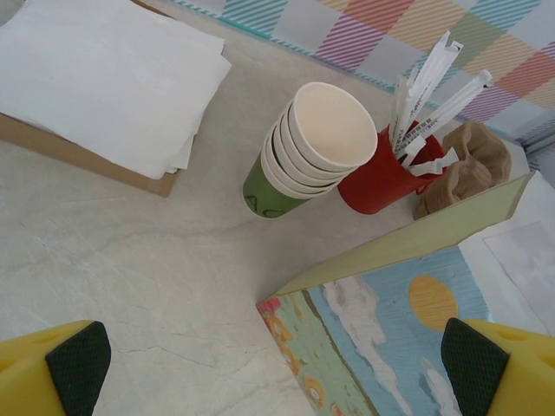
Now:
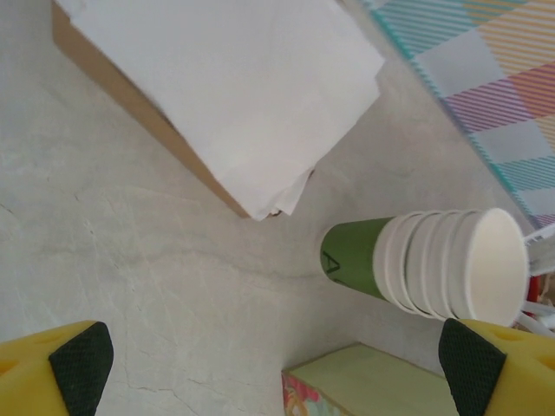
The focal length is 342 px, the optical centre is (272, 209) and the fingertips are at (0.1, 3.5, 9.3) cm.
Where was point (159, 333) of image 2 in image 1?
[130, 303]
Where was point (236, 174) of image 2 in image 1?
[127, 153]
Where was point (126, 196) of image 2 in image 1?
[62, 211]
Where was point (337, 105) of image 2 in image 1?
[195, 82]
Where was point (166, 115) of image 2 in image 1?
[56, 133]
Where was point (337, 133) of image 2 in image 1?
[203, 100]
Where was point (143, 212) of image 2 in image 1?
[81, 218]
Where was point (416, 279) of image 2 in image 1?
[287, 163]
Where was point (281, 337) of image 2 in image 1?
[242, 278]
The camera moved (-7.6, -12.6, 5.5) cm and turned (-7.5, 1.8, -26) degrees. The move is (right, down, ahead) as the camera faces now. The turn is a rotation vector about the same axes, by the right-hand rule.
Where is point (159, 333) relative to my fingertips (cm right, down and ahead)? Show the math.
In image 1: (130, 303)
Lens distortion: small
Corrected for the turn = (130, 303) rotated by (7.5, -1.8, 26) degrees = (103, 185)
Shift in y = 185 - 333 = -148 px
Pixels from centre = 185 - 209 = -24 px
Depth = (focal length * move down - pixels from centre * move ahead) / shift = (342 * (-12.6) - (-24) * 5.5) / (-148) = (-4309.2 - (-132)) / (-148) = -4177.2 / (-148) = 28.2 cm
Right of the camera = (x - centre x) * depth / focal length = (159 - 272) * 28.2 / 342 = -9.3 cm
Down from the camera = (y - centre y) * depth / focal length = (333 - 209) * 28.2 / 342 = 10.2 cm
From the fingertips = (right, down, depth) - fingertips = (-9.3, 10.2, 28.2) - (0.1, 3.5, 9.3) = (-9.4, 6.7, 18.9) cm
Is that point where the fingertips would close? no
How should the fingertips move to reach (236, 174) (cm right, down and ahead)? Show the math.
In image 1: (127, 153)
Lens distortion: small
Corrected for the turn = (127, 153) rotated by (7.5, -1.8, 26) degrees = (160, 42)
Shift in y = 42 - 174 = -132 px
Pixels from centre = 42 - 209 = -167 px
Depth = (focal length * move down - pixels from centre * move ahead) / shift = (342 * (-12.6) - (-167) * 5.5) / (-132) = (-4309.2 - (-918.5)) / (-132) = -3390.7 / (-132) = 25.7 cm
Right of the camera = (x - centre x) * depth / focal length = (236 - 272) * 25.7 / 342 = -2.7 cm
Down from the camera = (y - centre y) * depth / focal length = (174 - 209) * 25.7 / 342 = -2.6 cm
From the fingertips = (right, down, depth) - fingertips = (-2.7, -2.6, 25.7) - (0.1, 3.5, 9.3) = (-2.8, -6.1, 16.4) cm
Is that point where the fingertips would close? no
